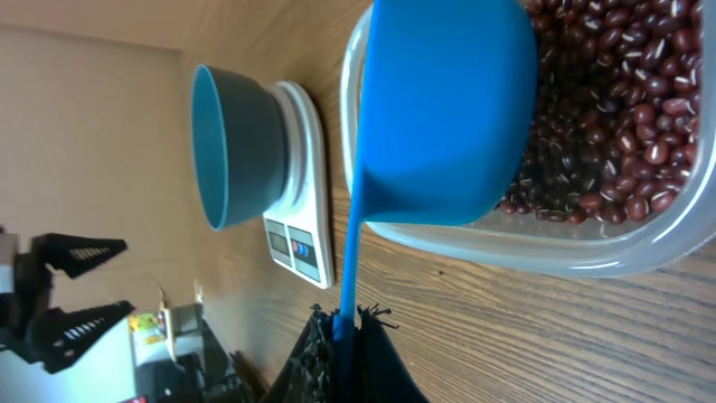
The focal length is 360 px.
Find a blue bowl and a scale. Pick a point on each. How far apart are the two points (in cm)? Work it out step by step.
Blue bowl: pixel (237, 121), depth: about 31.1 cm
Scale: pixel (297, 216), depth: about 39.7 cm
Offset in the image plane: about 9.4 cm
Depth offset = 39.7 - 31.1 = 8.6 cm
Straight-line distance = sqrt(offset in the image plane^2 + depth offset^2) = sqrt(9.4^2 + 8.6^2) = 12.7 cm
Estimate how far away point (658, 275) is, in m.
0.148
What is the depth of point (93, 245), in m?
0.430
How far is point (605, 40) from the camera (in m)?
0.123
